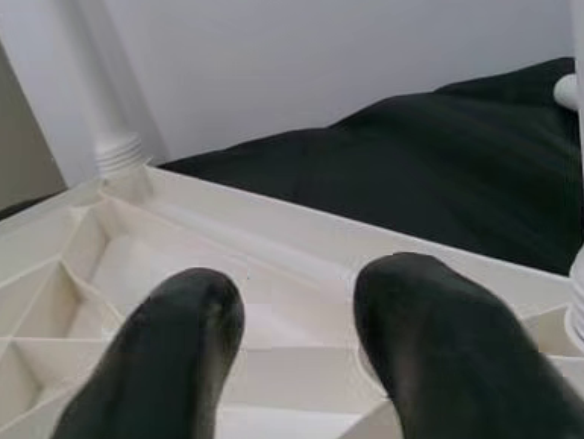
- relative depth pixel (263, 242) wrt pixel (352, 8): -18.4 centimeters
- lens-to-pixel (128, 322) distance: 7.9 centimeters
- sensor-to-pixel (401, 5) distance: 53.5 centimeters
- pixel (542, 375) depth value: 7.0 centimeters
